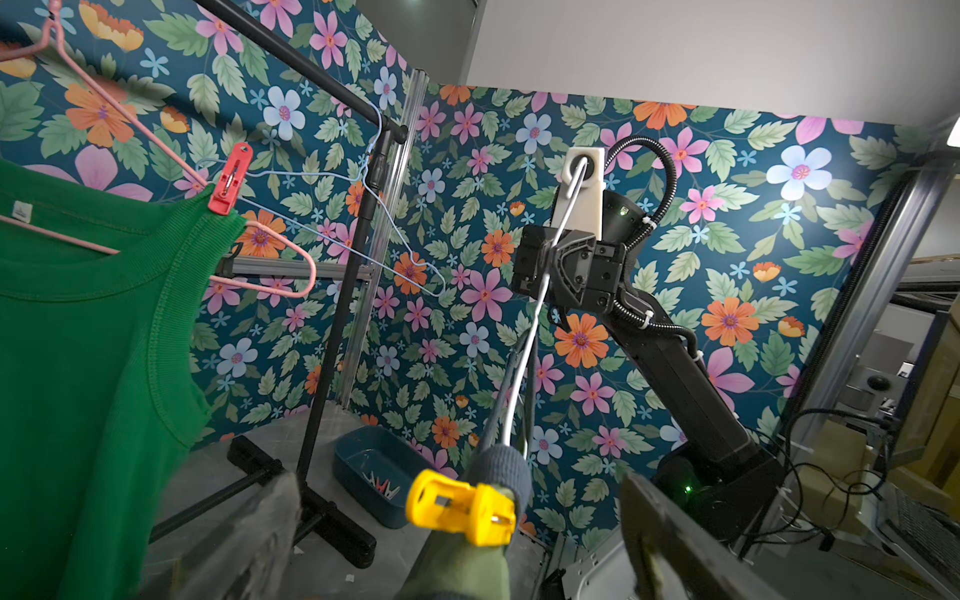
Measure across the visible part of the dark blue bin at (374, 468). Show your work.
Physical span ≈ 17.2 cm
Edges: (356, 500), (405, 442)
Span in pixels = sqrt((405 - 356)^2 + (500 - 442)^2) = 76 px
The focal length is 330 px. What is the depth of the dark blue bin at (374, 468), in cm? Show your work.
Distance = focal length * physical span / span in pixels = 330 * 17.2 / 76 = 74.7 cm
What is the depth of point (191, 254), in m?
0.251
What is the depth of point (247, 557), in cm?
7.1
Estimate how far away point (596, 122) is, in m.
0.745
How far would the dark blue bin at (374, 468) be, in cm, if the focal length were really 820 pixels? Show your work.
Distance = focal length * physical span / span in pixels = 820 * 17.2 / 76 = 185.6 cm
